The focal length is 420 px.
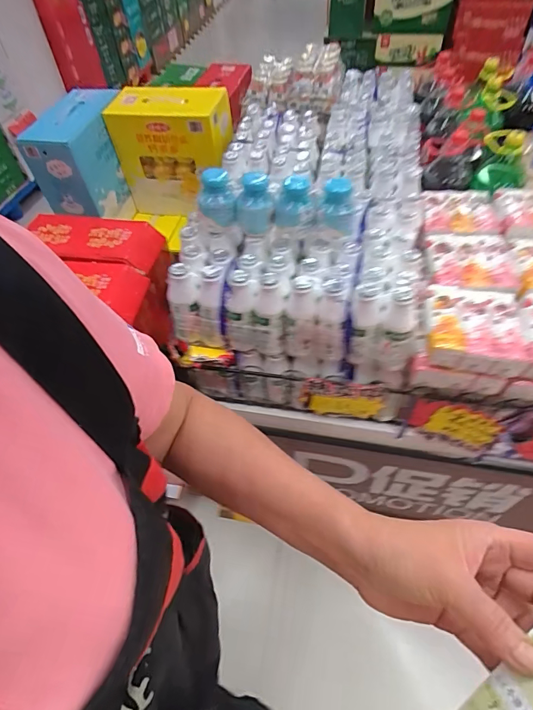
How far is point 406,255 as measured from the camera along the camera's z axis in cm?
66.7

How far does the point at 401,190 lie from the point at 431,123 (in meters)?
0.291

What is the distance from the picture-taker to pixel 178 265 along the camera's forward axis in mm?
655

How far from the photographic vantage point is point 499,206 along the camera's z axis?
789 millimetres

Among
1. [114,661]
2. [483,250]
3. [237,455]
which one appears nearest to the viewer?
[114,661]

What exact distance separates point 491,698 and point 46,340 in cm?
30.7

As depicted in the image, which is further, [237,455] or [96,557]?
[237,455]

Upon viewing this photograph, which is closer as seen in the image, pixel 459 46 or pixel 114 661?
pixel 114 661

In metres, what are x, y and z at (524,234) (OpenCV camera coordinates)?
(0.456, -0.213, 0.741)

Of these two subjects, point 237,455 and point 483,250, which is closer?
point 237,455

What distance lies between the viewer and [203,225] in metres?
0.725

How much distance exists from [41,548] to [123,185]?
1.055 metres

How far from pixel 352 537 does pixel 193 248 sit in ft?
1.805

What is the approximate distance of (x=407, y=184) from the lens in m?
0.843

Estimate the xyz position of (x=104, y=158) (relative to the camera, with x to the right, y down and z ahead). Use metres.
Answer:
(-0.396, -0.481, 1.024)

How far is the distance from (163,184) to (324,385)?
73.6 cm

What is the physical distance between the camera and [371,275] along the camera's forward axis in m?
0.640

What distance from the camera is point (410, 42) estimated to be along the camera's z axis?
1.797 meters

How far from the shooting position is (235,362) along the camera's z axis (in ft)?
2.423

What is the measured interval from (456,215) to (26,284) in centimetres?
78.5

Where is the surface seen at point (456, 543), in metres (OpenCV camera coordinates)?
(0.119, 0.119, 0.263)

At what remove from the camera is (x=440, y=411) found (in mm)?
695

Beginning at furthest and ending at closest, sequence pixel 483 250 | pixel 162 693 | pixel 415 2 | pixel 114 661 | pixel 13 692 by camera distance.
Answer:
pixel 415 2 > pixel 483 250 > pixel 162 693 > pixel 114 661 > pixel 13 692
